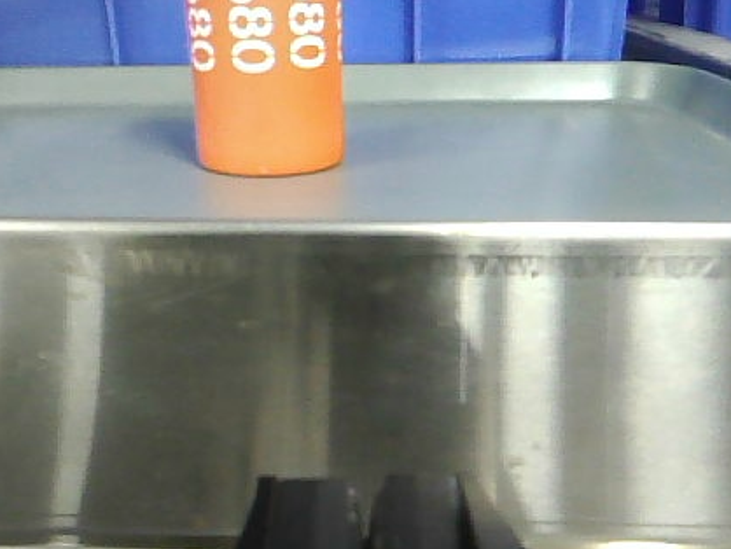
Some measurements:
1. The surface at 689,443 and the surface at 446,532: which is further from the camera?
The surface at 689,443
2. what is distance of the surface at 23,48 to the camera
0.41 m
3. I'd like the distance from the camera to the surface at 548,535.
0.20 m
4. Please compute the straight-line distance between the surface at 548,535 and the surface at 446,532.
0.11 m
